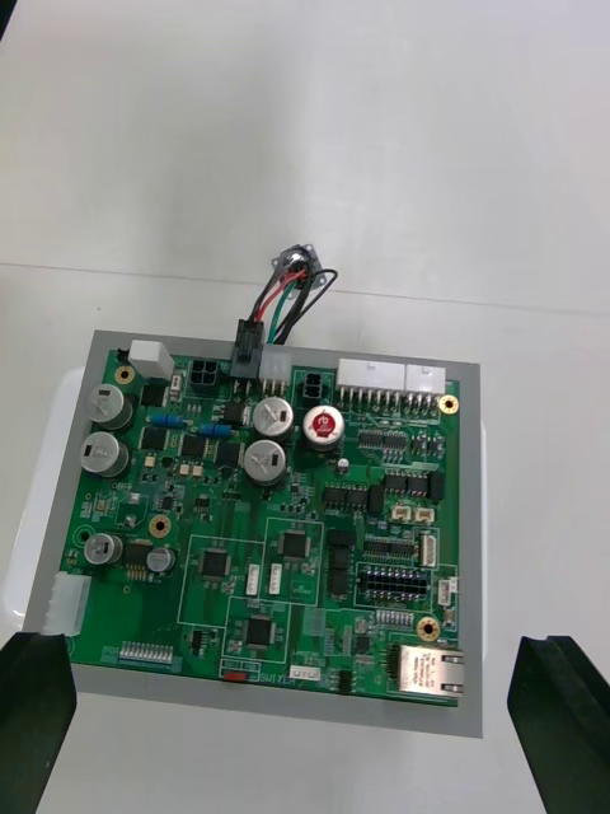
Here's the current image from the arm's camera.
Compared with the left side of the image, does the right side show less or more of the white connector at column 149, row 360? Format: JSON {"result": "less"}
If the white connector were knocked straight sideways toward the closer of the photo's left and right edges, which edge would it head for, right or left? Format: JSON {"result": "left"}
